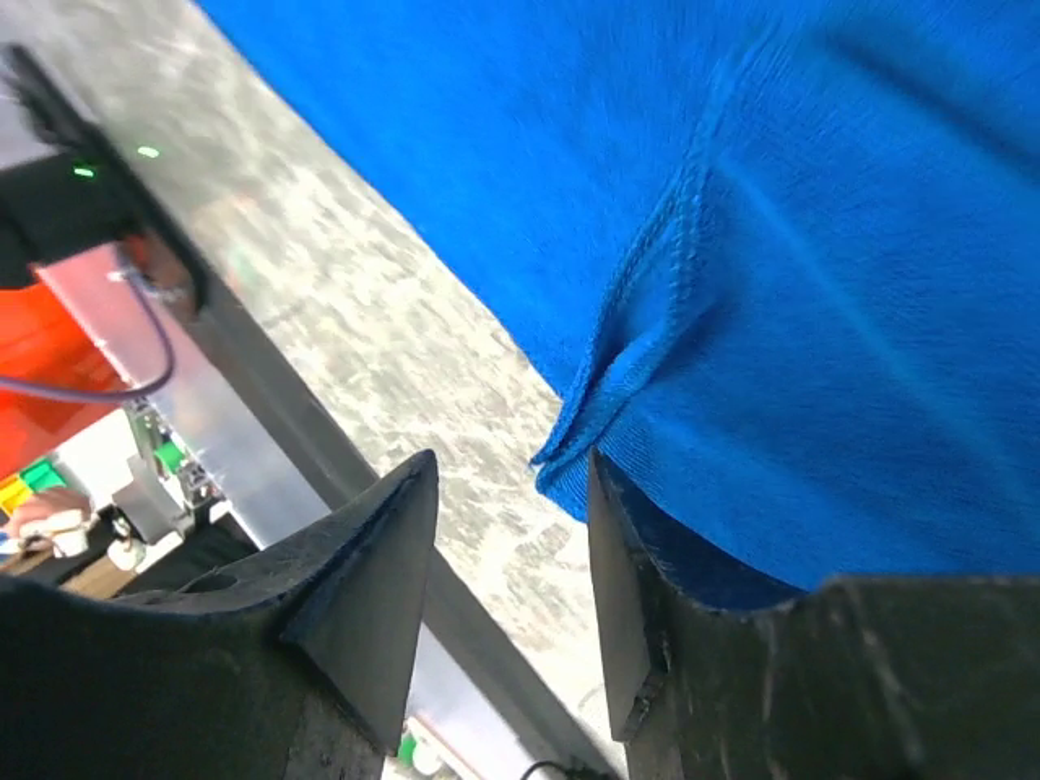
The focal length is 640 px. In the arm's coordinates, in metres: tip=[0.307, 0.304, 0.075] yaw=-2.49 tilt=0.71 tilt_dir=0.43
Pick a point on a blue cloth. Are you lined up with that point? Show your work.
Blue cloth: pixel (745, 220)
Going straight down, the gripper lands at: (616, 374)
Offset right in the picture: about 0.024 m
Offset up in the picture: about 0.052 m
Picture right, in the arm's axes = (cos(yaw), sin(yaw)) = (cos(-2.49), sin(-2.49)) = (-0.795, -0.606)
Picture up, in the arm's axes = (-sin(yaw), cos(yaw)) = (0.606, -0.795)
Move = offset right * picture right + offset up * picture up = 0.024 * (-0.795, -0.606) + 0.052 * (0.606, -0.795) = (0.012, -0.056) m
Target = tip + move = (0.307, 0.304) + (0.012, -0.056) = (0.319, 0.248) m
Distance to move = sqrt(0.012^2 + (-0.056)^2) = 0.057 m
Lined up (within 0.02 m)? 0.057 >= 0.02, so no
